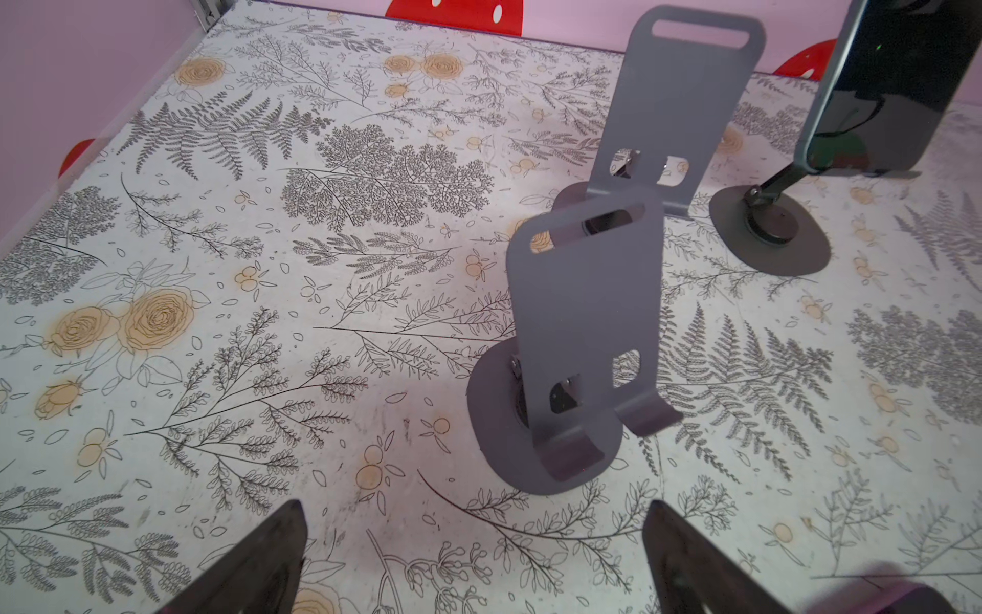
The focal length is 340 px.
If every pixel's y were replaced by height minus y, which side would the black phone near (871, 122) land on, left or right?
right

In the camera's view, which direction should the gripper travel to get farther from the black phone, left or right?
left

